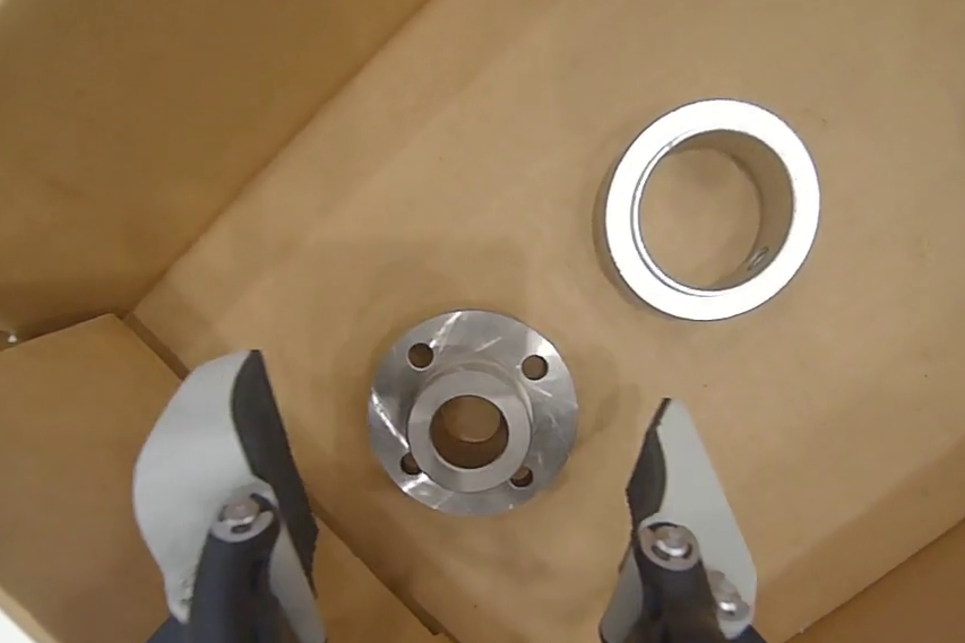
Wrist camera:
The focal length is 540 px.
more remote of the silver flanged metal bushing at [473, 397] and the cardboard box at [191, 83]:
the silver flanged metal bushing
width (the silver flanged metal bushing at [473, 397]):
54 millimeters
